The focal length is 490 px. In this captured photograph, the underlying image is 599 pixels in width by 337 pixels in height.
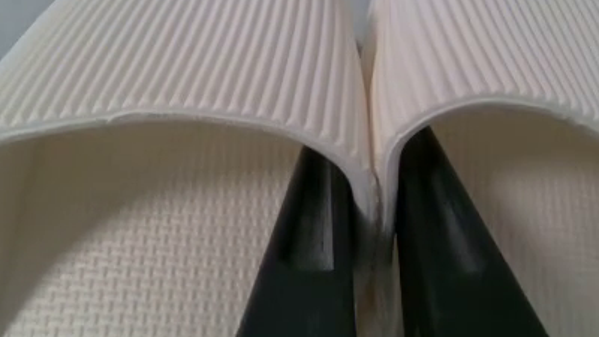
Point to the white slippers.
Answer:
(202, 44)

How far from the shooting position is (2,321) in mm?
134

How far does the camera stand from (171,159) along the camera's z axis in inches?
5.95

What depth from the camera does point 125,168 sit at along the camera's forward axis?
15.1 cm

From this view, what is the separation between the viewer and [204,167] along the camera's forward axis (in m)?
0.149

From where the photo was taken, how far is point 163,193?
0.146 m

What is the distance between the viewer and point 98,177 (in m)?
0.142
